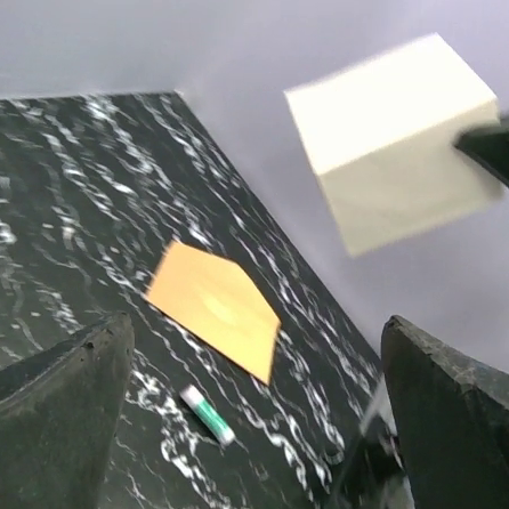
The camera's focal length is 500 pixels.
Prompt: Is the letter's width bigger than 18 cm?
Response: yes

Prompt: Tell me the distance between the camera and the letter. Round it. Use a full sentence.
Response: The depth of the letter is 74 cm.

